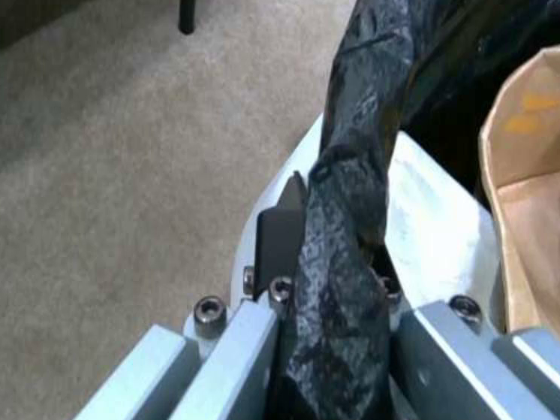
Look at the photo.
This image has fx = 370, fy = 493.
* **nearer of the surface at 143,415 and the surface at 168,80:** The surface at 143,415
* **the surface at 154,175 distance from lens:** 477 mm
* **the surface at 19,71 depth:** 475 mm
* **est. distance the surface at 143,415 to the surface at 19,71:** 546 mm
